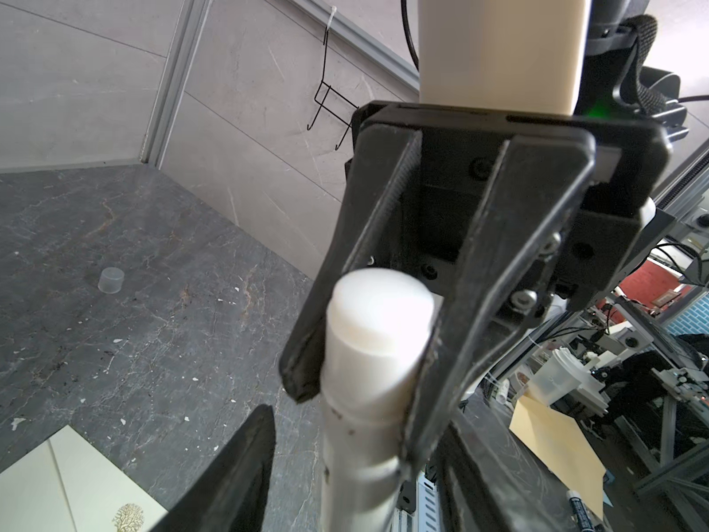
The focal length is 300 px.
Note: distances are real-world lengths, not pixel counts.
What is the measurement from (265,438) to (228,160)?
2.558 feet

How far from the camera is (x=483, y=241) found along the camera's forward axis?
0.072m

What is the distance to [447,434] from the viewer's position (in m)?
0.076

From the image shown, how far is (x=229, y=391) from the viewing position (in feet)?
1.354

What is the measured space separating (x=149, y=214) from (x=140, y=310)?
0.243 metres

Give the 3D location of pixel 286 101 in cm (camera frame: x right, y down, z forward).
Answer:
(-15.4, -35.3, 66.5)

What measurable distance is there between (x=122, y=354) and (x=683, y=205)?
0.951m

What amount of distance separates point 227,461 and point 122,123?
0.817 meters

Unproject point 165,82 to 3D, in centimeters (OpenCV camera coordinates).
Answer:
(-43.7, -39.9, 66.9)

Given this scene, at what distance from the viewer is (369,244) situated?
0.086 meters

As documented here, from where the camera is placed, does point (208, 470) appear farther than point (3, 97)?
No

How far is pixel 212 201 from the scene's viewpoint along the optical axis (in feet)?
2.584

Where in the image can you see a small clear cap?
(110, 280)

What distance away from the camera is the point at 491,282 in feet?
0.221

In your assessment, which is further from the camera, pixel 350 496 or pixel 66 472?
pixel 66 472

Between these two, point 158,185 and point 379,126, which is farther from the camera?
point 158,185

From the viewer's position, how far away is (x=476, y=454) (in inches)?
2.51

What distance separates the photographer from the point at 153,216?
587 mm

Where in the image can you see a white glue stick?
(371, 360)
